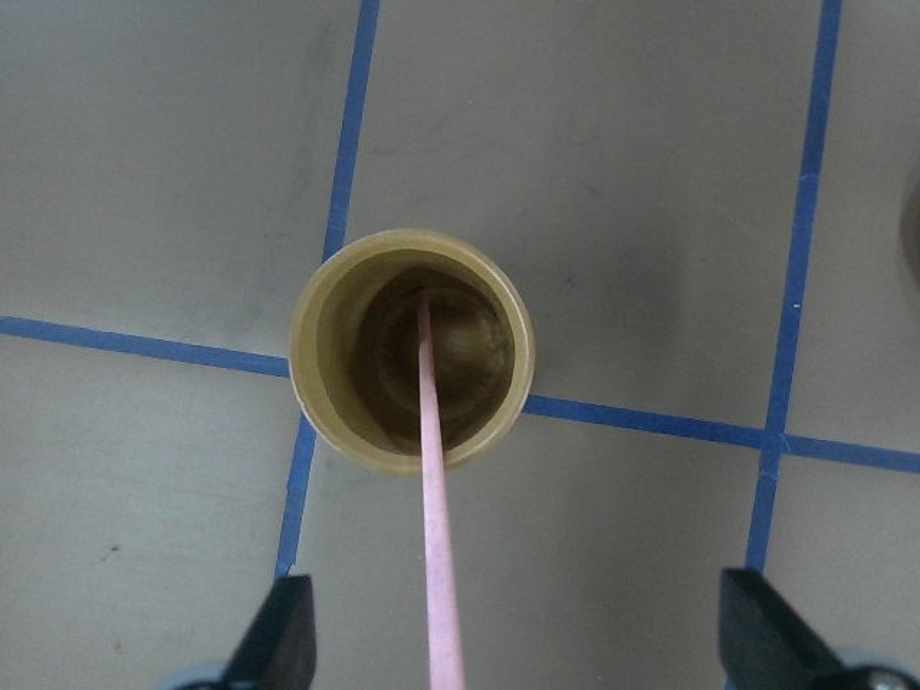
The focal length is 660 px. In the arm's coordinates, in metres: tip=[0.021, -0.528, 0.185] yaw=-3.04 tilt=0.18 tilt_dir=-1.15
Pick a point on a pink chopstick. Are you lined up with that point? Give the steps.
Pink chopstick: at (446, 653)
Spot straight below the gripper: (508, 483)
Offset right in the image: about -0.016 m
Offset up in the image: about -0.012 m
Image right, in the arm's axes = (cos(yaw), sin(yaw)) = (cos(-3.04), sin(-3.04)) = (-0.995, -0.101)
Image up, in the arm's axes = (-sin(yaw), cos(yaw)) = (0.101, -0.995)
Move = offset right * image right + offset up * image up = -0.016 * (-0.995, -0.101) + (-0.012) * (0.101, -0.995) = (0.015, 0.014) m
Target = tip + move = (0.021, -0.528) + (0.015, 0.014) = (0.036, -0.514) m
Distance to move = sqrt(0.015^2 + 0.014^2) = 0.021 m
Lined up (within 0.02 m)? 0.021 >= 0.02, so no
